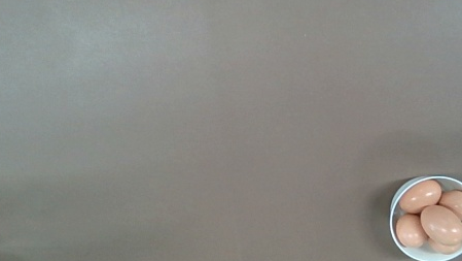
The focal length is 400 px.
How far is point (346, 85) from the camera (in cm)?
53.0
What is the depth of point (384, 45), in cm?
51.9
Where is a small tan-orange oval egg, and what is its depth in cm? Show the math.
Pixel: (423, 195)
Endpoints: (400, 207), (440, 186)
Span in pixels = sqrt((440 - 400)^2 + (207 - 186)^2) = 45 px
True span: about 5.9 cm
Depth = focal length * true span / span in pixels = 400 * 5.9 / 45 = 52.4 cm
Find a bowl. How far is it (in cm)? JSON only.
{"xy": [423, 253], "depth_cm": 52.7}
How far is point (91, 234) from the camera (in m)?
0.578
